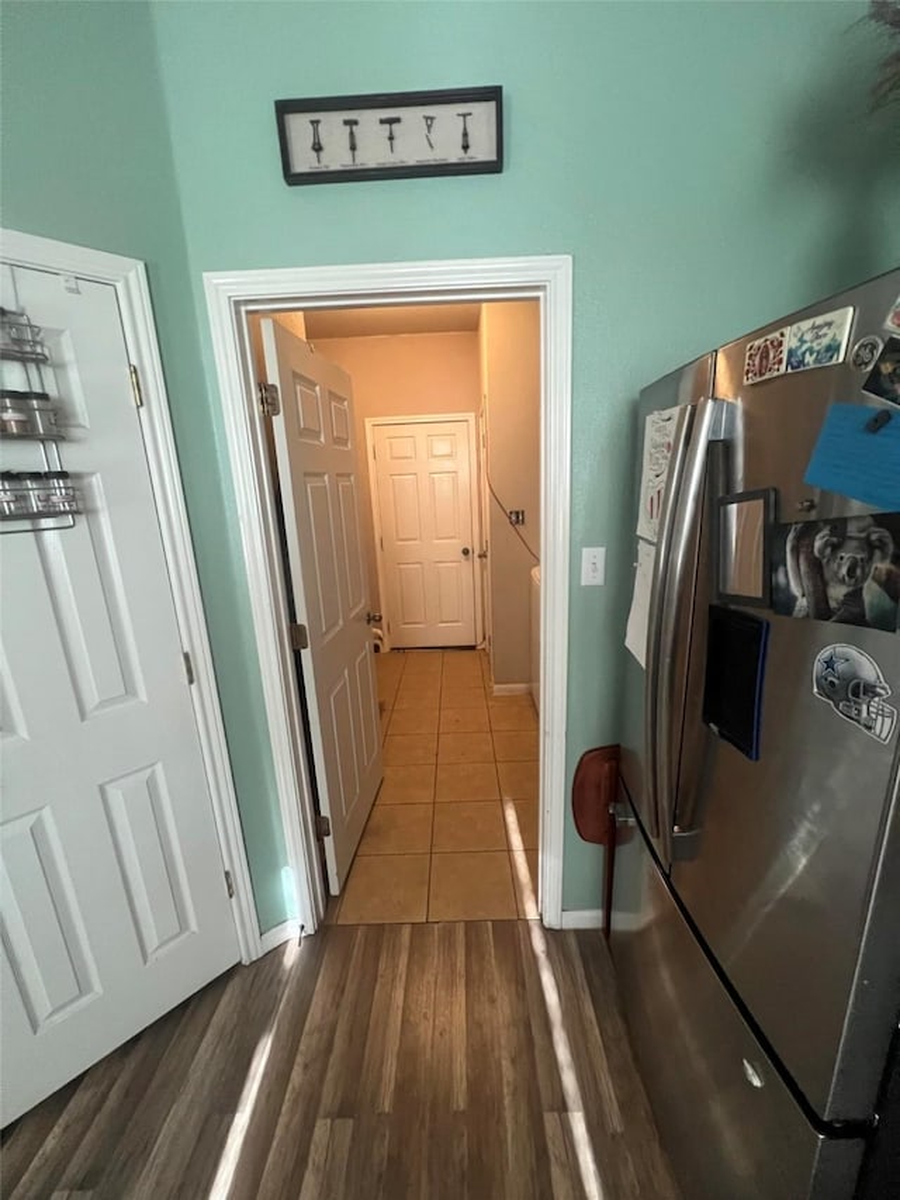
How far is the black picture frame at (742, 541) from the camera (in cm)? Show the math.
Edges: (751, 490), (746, 606)
Actual size ≈ 16.8 cm
Size in pixels = sqrt((751 - 746)^2 + (606 - 490)^2) = 116 px
Focal length ≈ 460 px
Distance = focal length * actual size / size in pixels = 460 * 16.8 / 116 = 66.6 cm
